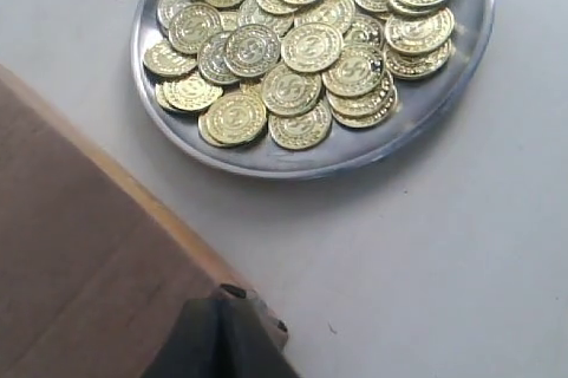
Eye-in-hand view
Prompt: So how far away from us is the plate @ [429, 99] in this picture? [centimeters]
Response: about 29.9 cm

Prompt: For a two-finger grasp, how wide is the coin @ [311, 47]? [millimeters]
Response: about 34 mm

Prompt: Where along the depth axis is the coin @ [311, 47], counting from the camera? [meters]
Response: about 0.333 m

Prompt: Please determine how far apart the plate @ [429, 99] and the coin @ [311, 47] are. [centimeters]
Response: about 7.3 cm

